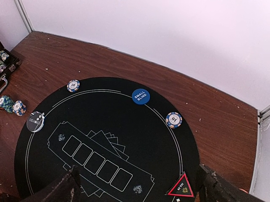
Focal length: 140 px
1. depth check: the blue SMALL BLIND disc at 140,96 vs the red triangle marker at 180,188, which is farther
The blue SMALL BLIND disc.
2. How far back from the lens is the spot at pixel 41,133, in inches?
12.5 in.
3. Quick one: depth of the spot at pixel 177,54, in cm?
39.8 cm.
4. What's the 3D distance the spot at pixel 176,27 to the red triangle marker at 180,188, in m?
0.388 m.
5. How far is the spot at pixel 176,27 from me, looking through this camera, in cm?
33.3 cm.
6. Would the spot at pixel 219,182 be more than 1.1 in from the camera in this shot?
Yes.
